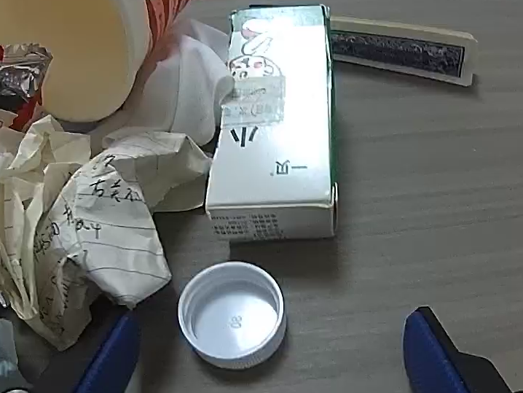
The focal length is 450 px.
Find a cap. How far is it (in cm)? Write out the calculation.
Pixel: (234, 306)
Opposite edges: (221, 263), (242, 368)
Span in pixels = sqrt((242 - 221)^2 + (368 - 263)^2) = 107 px
True span ≈ 3.1 cm
Depth = focal length * true span / span in pixels = 450 * 3.1 / 107 = 13.0 cm
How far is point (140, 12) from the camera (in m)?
0.127
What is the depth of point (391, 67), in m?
0.198
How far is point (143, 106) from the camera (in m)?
0.151
